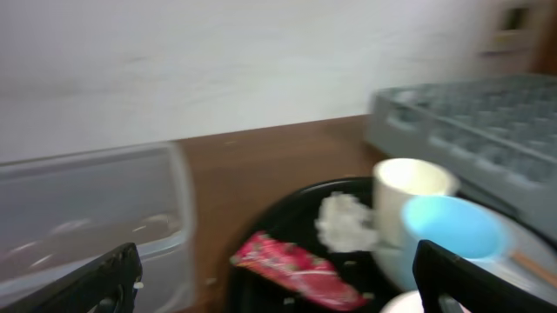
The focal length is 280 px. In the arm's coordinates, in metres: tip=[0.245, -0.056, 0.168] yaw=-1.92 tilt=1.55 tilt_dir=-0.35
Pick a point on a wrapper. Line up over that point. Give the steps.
Wrapper: pixel (296, 267)
Going straight down, the gripper lands: below the picture
Offset right in the picture: about 0.018 m
Offset up in the picture: about 0.137 m
Picture right, in the arm's axes = (cos(yaw), sin(yaw)) = (cos(-1.92), sin(-1.92)) = (-0.342, -0.940)
Picture up, in the arm's axes = (-sin(yaw), cos(yaw)) = (0.940, -0.342)
Move = offset right * picture right + offset up * picture up = 0.018 * (-0.342, -0.940) + 0.137 * (0.940, -0.342) = (0.123, -0.064) m
Goal = tip + move = (0.245, -0.056) + (0.123, -0.064) = (0.368, -0.120) m
Length of the move = sqrt(0.123^2 + (-0.064)^2) = 0.139 m
Already lined up (within 0.02 m)? 0.139 >= 0.02, so no
